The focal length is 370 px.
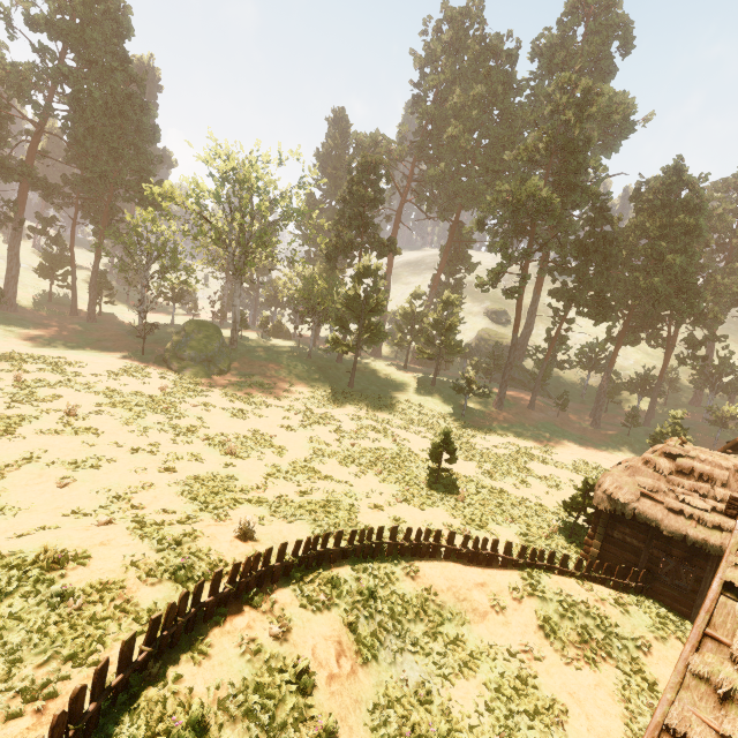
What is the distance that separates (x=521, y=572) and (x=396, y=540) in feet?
17.3

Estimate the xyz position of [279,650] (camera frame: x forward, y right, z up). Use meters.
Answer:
(9.31, -2.26, -7.12)

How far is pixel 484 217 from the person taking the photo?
42.3 m

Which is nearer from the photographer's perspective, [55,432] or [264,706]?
[264,706]

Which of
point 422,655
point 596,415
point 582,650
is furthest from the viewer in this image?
point 596,415

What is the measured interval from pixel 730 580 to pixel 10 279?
5949 centimetres

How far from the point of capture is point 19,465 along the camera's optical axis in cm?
1493

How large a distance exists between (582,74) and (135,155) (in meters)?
64.1

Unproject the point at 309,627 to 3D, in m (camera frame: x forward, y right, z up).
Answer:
(10.54, -1.70, -7.39)

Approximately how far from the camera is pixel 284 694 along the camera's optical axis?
854 cm

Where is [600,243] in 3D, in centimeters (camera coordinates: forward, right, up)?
(4028, 2524, 1366)

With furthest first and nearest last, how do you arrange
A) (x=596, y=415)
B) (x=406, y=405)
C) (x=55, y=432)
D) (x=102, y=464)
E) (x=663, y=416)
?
(x=663, y=416) → (x=596, y=415) → (x=406, y=405) → (x=55, y=432) → (x=102, y=464)

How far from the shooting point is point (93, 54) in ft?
136

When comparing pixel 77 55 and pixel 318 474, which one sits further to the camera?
pixel 77 55

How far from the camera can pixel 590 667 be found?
12.7 m

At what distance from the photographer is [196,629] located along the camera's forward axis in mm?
8938

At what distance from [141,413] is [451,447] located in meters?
19.3

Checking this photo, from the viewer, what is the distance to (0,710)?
20.2ft

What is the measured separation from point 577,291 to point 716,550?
33.3 meters

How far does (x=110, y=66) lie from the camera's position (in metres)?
37.4

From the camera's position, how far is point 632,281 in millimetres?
40062

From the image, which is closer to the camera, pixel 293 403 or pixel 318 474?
pixel 318 474

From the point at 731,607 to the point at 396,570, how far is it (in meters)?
9.55
